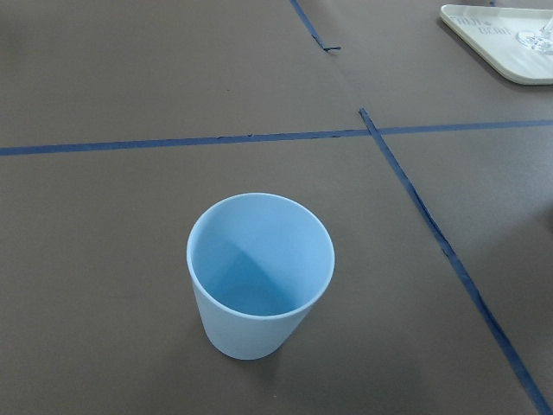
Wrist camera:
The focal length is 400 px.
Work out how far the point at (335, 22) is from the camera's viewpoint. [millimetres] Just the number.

592

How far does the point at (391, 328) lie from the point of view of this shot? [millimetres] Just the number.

283

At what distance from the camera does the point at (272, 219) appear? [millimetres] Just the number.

241

